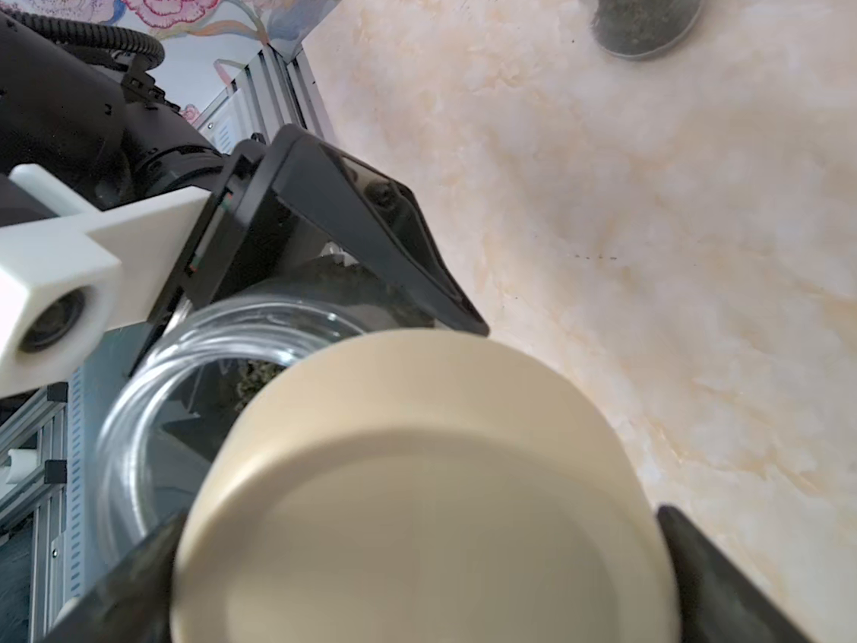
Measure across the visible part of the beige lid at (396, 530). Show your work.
Real size ≈ 7.2 cm
Opposite edges: (184, 530), (658, 530)
Apparent size = 658 - 184 = 474 px
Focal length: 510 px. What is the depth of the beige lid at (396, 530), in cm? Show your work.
Distance = focal length * real size / apparent size = 510 * 7.2 / 474 = 7.7 cm
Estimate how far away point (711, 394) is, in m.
0.32
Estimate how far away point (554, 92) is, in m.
0.44
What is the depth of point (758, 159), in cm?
34.0
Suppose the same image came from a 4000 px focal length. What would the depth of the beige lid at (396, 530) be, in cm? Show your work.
Distance = focal length * real size / apparent size = 4000 * 7.2 / 474 = 60.8 cm
